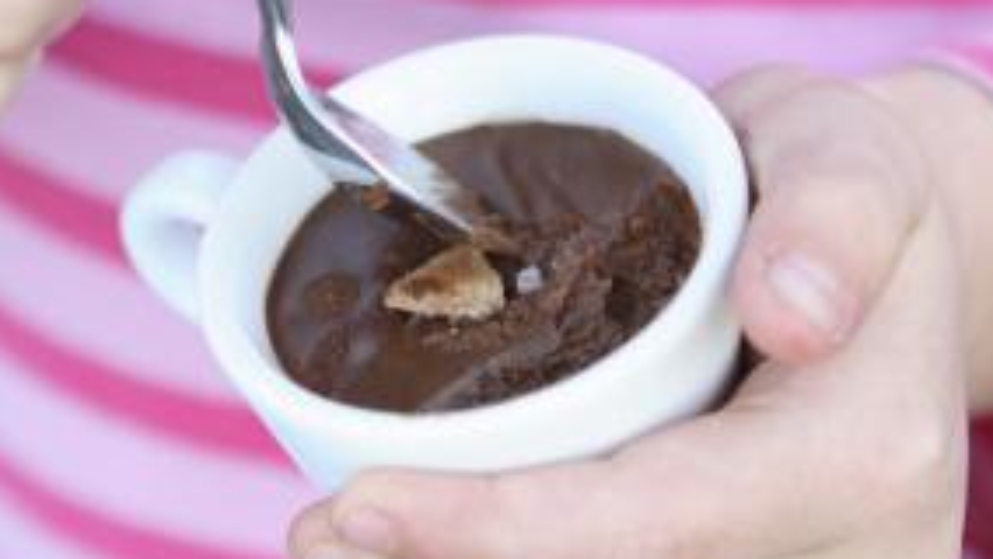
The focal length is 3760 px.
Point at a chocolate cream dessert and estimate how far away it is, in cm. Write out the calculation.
Pixel: (494, 295)
Endpoints: (274, 347), (690, 200)
Apparent span = sqrt((690 - 274)^2 + (347 - 200)^2) = 441 px
Physical span: about 5.5 cm
Distance = focal length * physical span / apparent span = 3760 * 5.5 / 441 = 46.9 cm
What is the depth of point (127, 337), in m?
0.624
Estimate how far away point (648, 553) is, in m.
0.456
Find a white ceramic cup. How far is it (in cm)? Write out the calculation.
Pixel: (417, 99)
Endpoints: (145, 274), (739, 232)
Apparent span = sqrt((739 - 145)^2 + (274 - 232)^2) = 595 px
Physical span: about 7.5 cm
Distance = focal length * physical span / apparent span = 3760 * 7.5 / 595 = 47.4 cm
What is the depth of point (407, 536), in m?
0.446
